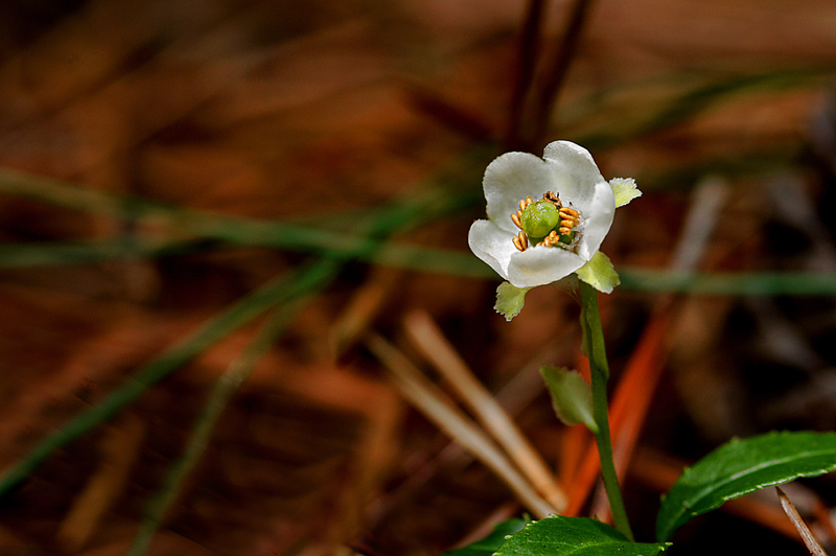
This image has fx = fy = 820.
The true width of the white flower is 1.5 centimetres.
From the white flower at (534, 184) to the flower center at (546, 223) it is 0.7 centimetres.
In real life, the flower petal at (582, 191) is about 1.1 centimetres long.
